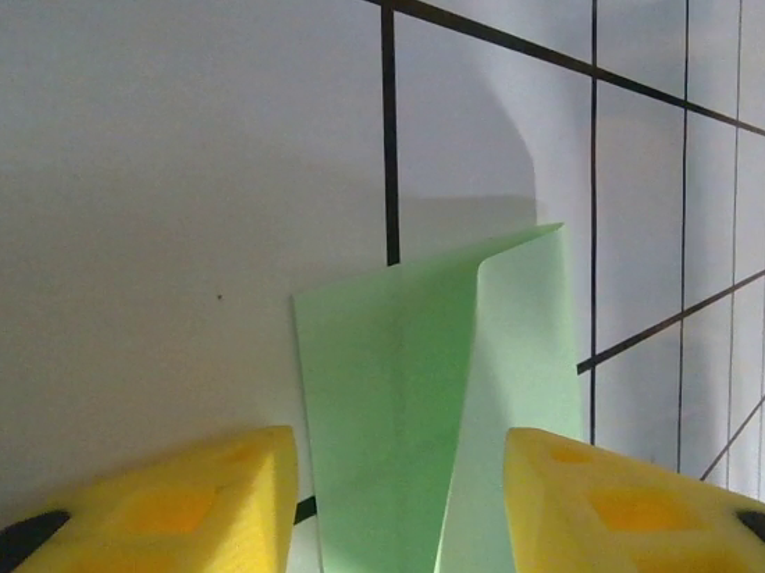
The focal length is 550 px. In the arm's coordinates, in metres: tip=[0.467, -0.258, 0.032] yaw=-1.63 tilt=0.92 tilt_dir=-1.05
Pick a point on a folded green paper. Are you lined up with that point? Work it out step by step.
Folded green paper: pixel (406, 404)
Spot straight below the gripper: (324, 428)
Offset right in the image ≈ 0.023 m
Offset up in the image ≈ -0.001 m
Image right, in the arm's axes = (cos(yaw), sin(yaw)) = (cos(-1.63), sin(-1.63)) = (-0.059, -0.998)
Image up, in the arm's axes = (-sin(yaw), cos(yaw)) = (0.998, -0.059)
Move = offset right × image right + offset up × image up = 0.023 × (-0.059, -0.998) + (-0.001) × (0.998, -0.059) = (-0.002, -0.023) m
Goal = tip + move = (0.467, -0.258) + (-0.002, -0.023) = (0.465, -0.281) m
Distance to move = √((-0.002)² + (-0.023)²) = 0.023 m
Lined up (within 0.02 m)? 0.023 ≥ 0.02, so no
